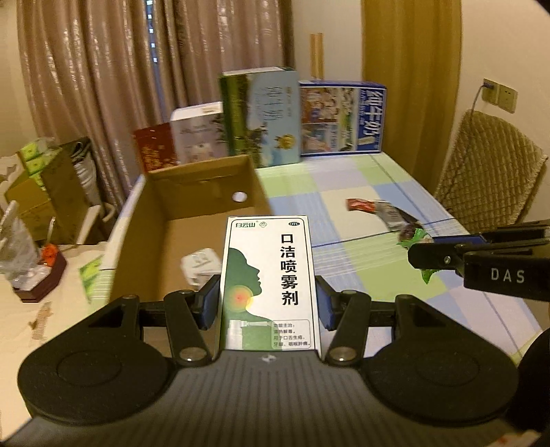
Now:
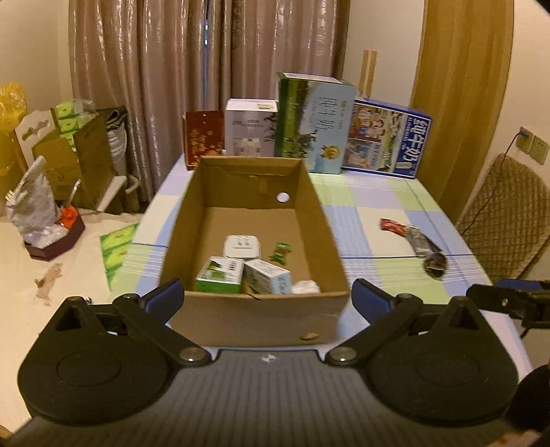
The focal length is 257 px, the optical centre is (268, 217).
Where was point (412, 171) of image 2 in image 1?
[376, 145]
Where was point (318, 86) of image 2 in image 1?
[258, 78]
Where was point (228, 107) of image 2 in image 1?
[173, 118]
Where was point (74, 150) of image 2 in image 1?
[43, 189]
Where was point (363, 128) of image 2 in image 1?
[316, 111]
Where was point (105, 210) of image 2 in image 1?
[84, 242]
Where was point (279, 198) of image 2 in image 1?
[236, 199]
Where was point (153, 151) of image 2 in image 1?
[123, 174]
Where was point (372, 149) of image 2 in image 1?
[329, 131]
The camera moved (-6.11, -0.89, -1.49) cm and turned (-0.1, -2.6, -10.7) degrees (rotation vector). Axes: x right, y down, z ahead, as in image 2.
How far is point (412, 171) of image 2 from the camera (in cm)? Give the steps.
Match in image 1: (376, 145)
Lens distortion: too large to triangulate
Estimated depth ≈ 75.8 cm
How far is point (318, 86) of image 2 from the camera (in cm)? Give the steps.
Match in image 1: (258, 78)
Lens distortion: too large to triangulate
Estimated depth ≈ 57.9 cm
